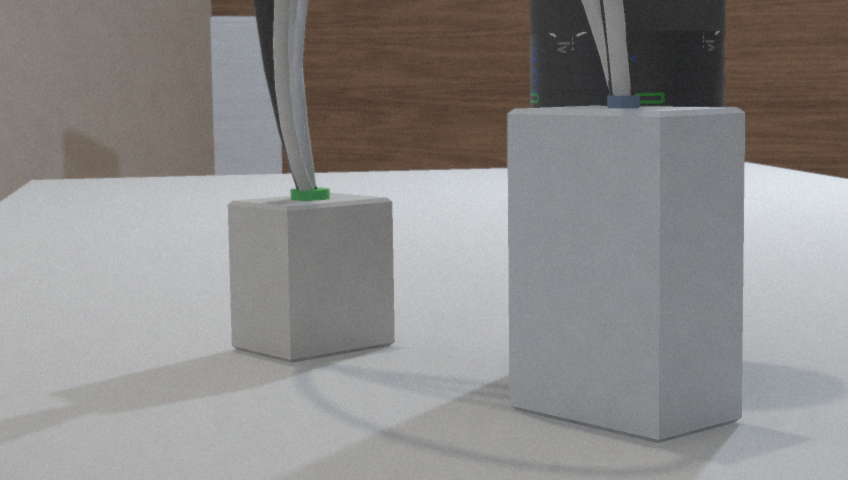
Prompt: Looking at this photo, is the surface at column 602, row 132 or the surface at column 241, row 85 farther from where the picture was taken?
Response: surface at column 241, row 85

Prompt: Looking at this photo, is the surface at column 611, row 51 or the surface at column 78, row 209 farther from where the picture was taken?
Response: surface at column 78, row 209

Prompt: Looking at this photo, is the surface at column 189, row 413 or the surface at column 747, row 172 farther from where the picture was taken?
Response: surface at column 747, row 172

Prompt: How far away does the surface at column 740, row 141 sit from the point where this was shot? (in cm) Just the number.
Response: 57.1

